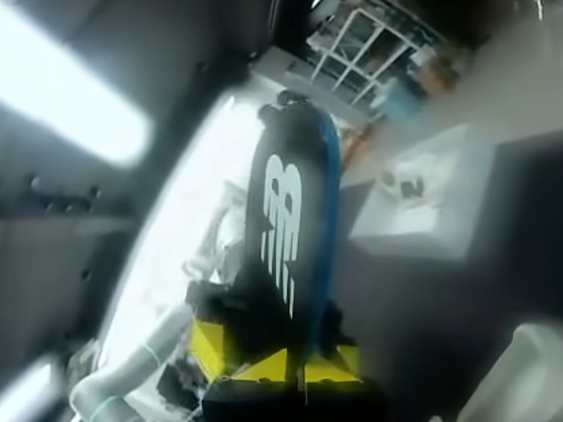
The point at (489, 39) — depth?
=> approx. 2211 mm
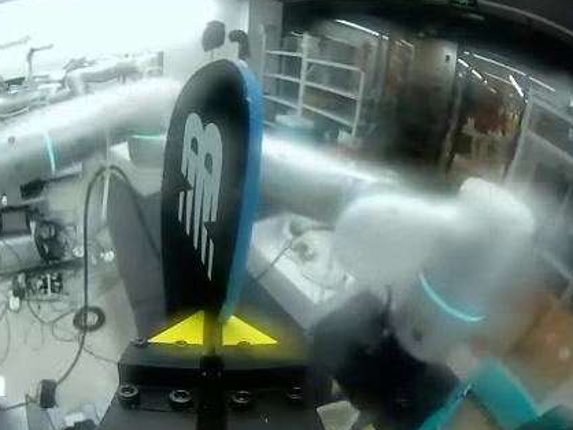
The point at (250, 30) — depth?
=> approx. 4377 mm
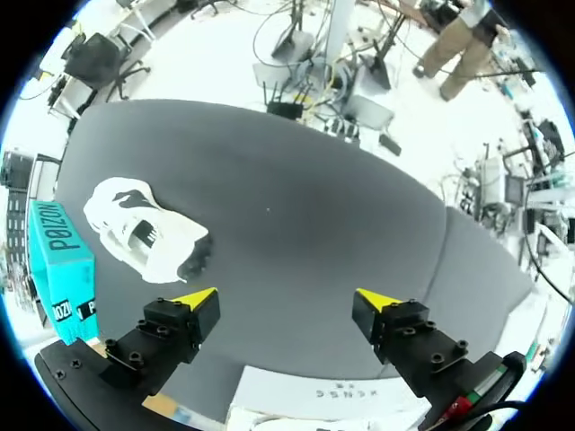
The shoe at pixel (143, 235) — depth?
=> approx. 230 mm
